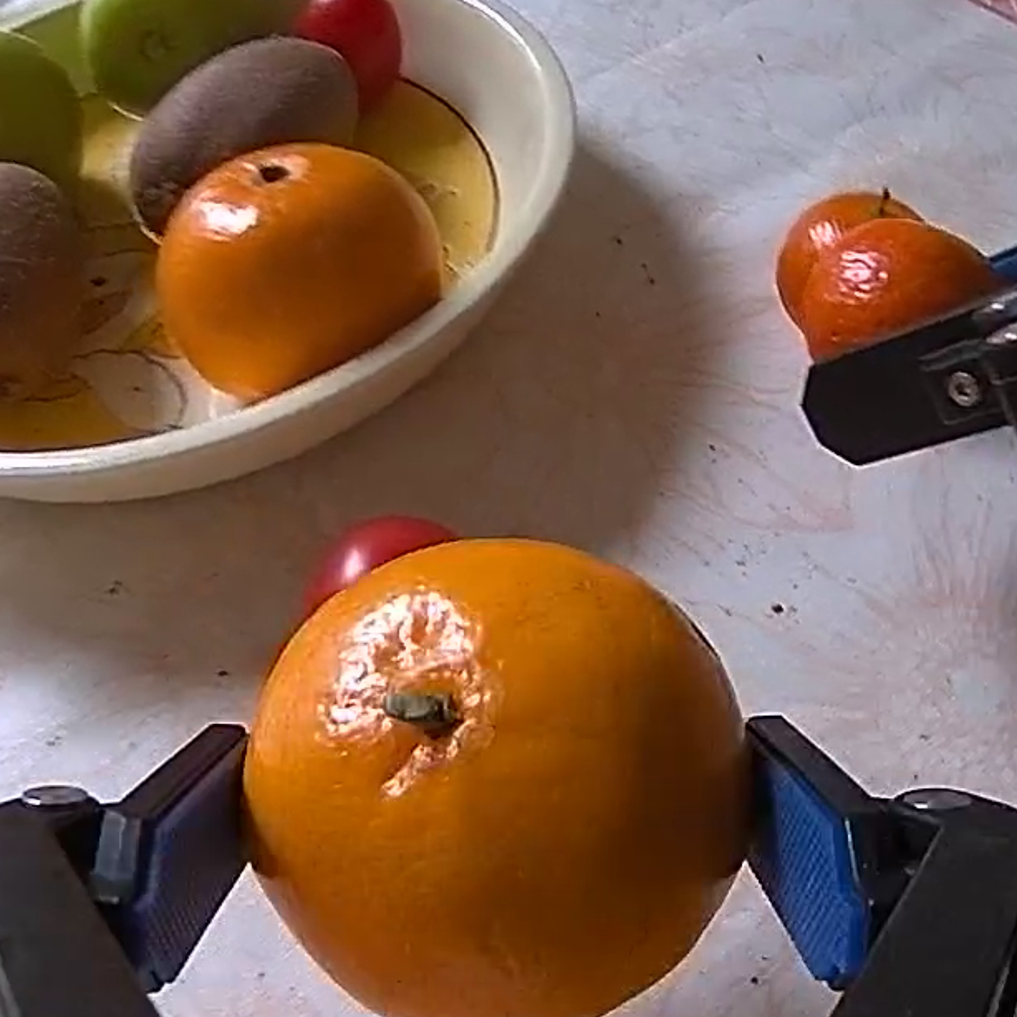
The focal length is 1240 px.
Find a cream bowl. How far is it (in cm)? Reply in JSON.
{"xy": [476, 53], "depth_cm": 31.3}
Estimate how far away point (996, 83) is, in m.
0.334
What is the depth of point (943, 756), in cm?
20.4
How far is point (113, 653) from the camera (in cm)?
23.2
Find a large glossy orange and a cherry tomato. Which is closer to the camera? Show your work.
Large glossy orange: pixel (494, 785), depth ~ 11.8 cm
Cherry tomato: pixel (347, 17), depth ~ 31.1 cm
Comparison: 11.8 < 31.1
Closer: large glossy orange
